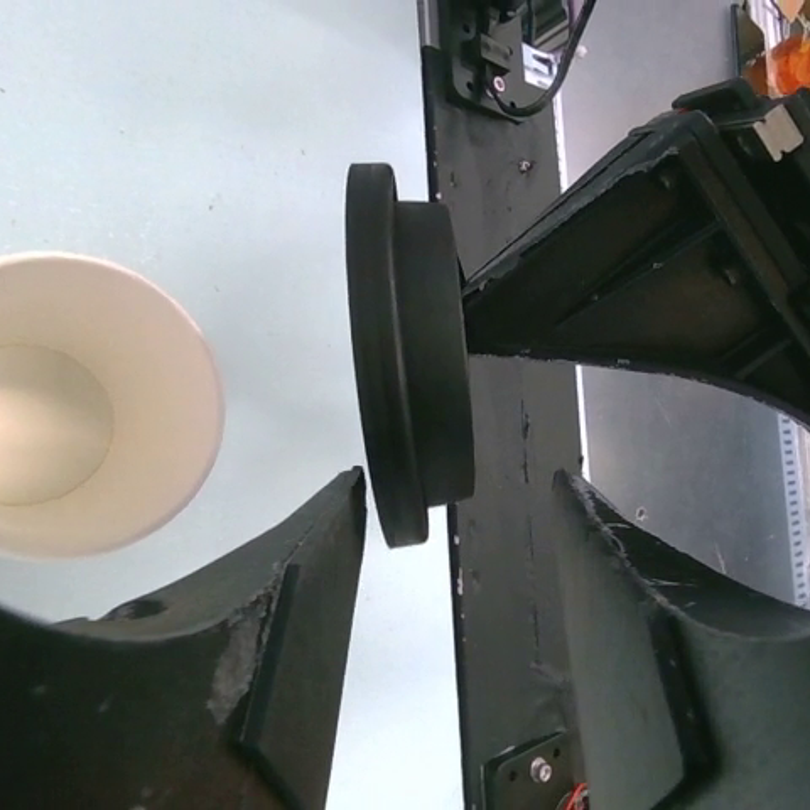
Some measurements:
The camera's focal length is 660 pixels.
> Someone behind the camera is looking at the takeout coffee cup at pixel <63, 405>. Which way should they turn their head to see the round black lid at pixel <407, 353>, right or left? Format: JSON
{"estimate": "right"}
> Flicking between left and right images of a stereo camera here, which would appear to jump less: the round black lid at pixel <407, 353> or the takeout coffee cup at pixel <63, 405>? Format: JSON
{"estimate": "the takeout coffee cup"}
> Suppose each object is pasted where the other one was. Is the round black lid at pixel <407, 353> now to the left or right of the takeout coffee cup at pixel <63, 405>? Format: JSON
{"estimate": "left"}
